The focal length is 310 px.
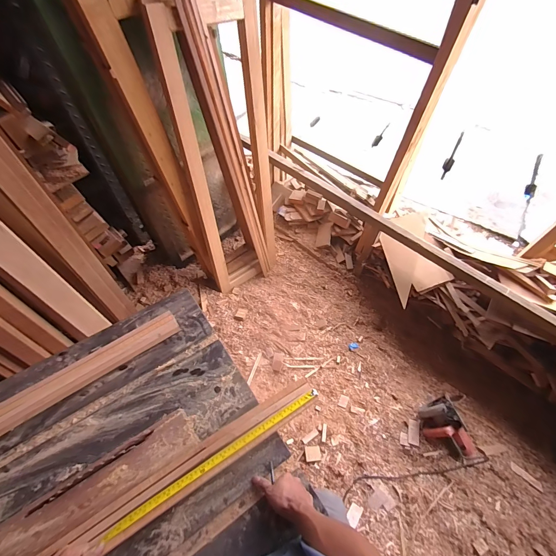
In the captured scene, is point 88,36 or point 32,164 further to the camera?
point 32,164

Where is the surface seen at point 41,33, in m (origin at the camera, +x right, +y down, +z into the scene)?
(-0.842, -0.871, 1.087)

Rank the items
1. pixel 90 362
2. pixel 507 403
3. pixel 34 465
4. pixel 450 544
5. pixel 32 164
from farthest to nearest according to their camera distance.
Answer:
pixel 507 403
pixel 32 164
pixel 450 544
pixel 90 362
pixel 34 465

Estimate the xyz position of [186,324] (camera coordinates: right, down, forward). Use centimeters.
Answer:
(-26.5, 13.4, 88.9)

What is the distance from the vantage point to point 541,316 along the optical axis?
1.219m

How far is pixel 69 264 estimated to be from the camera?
127.2 centimetres

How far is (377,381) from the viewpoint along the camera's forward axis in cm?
149.5

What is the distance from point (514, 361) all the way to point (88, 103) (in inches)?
81.78

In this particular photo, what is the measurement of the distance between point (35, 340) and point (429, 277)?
1793 mm

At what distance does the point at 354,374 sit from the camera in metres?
1.519

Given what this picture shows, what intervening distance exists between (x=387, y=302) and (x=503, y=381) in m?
0.648

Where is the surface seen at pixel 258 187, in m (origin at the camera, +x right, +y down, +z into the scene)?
(-0.104, -0.476, 1.602)

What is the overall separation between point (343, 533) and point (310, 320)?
51.05 inches

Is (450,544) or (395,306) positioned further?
(395,306)

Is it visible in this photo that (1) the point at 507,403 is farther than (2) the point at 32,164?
Yes

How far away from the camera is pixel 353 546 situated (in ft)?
1.268

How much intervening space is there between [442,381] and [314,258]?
1.001 metres

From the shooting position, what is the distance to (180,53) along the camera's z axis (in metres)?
1.183

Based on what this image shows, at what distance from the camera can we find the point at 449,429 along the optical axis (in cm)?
121.1

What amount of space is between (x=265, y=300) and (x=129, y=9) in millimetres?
1345

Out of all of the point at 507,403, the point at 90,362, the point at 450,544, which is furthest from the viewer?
the point at 507,403

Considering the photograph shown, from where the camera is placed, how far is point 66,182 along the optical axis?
1.379m

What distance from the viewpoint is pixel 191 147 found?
4.082ft
